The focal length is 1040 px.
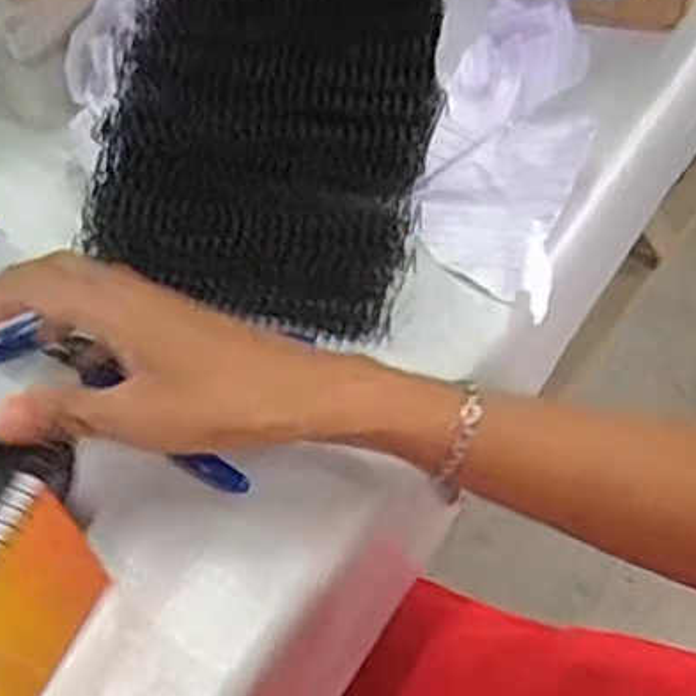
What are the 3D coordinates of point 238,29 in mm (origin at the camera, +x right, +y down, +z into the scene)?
(-58, -168, 544)

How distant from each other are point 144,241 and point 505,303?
177 mm

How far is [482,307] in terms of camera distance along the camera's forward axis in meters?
0.509

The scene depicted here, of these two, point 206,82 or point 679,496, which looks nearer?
point 679,496

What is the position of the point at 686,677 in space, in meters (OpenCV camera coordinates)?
(0.178, 0.175, 0.563)

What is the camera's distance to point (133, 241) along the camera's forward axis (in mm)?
495

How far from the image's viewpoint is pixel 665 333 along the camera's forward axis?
1413mm

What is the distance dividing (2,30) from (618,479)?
361mm

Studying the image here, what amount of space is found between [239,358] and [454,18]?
0.258 metres

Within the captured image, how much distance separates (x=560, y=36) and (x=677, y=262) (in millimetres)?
905

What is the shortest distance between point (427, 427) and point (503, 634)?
10.32 inches

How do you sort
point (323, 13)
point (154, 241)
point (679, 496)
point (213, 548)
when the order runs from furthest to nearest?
point (323, 13) > point (154, 241) > point (213, 548) > point (679, 496)

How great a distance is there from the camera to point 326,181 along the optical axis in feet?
1.647

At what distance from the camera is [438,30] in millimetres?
549

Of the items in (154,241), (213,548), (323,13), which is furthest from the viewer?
(323,13)

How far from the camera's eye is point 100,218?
500 mm

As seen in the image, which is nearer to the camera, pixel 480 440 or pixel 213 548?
pixel 480 440

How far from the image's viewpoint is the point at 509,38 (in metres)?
0.549

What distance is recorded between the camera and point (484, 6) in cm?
55.0

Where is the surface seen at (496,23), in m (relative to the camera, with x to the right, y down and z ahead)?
(0.077, -0.169, 0.549)

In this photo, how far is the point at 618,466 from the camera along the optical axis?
39.1 cm

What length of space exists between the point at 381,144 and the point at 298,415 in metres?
0.189

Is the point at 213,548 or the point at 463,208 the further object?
the point at 463,208
